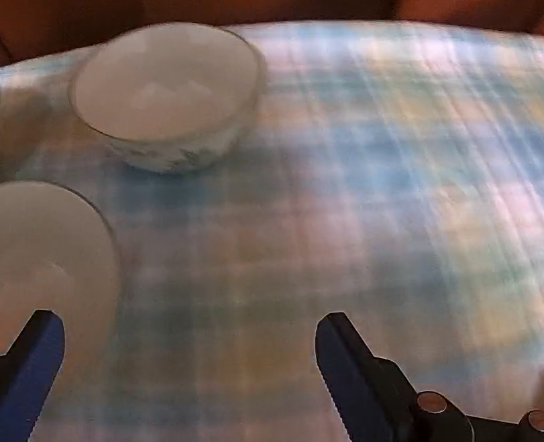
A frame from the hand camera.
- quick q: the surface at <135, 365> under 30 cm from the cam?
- Yes.
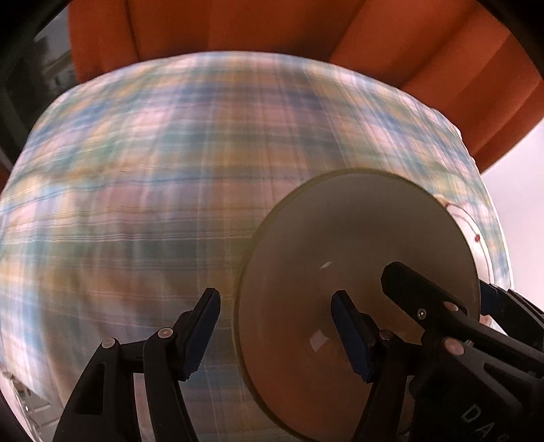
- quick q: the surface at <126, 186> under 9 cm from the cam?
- No.
